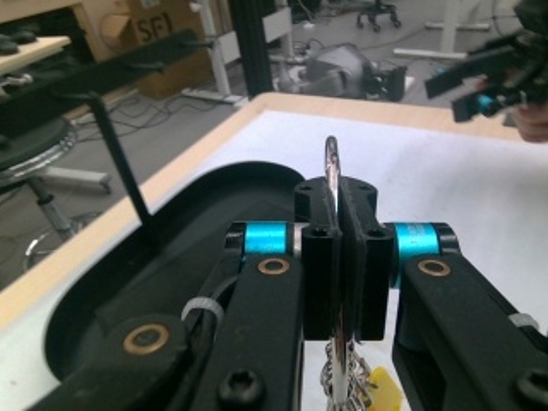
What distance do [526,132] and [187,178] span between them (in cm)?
41.2

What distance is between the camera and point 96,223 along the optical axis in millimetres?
498

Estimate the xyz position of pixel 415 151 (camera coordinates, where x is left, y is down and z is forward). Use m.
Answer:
(-0.189, -0.072, 0.483)

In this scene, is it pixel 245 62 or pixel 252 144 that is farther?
pixel 245 62

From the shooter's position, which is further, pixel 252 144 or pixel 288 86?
pixel 288 86

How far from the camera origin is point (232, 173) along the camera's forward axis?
470 millimetres

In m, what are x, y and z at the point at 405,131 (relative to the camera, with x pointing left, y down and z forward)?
(-0.191, -0.109, 0.529)

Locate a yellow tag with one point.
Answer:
(382,387)

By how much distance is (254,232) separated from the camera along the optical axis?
91 millimetres

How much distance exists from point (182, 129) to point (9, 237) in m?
0.97

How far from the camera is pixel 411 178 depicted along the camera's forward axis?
0.44 metres

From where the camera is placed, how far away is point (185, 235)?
423 millimetres

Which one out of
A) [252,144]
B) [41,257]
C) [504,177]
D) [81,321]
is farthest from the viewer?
[41,257]

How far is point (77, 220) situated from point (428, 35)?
277.7 cm

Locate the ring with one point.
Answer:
[331,161]

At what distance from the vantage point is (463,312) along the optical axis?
5.8cm

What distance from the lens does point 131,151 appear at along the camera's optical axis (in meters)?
2.03

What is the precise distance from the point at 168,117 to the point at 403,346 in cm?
239.1

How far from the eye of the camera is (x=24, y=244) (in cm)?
154.0
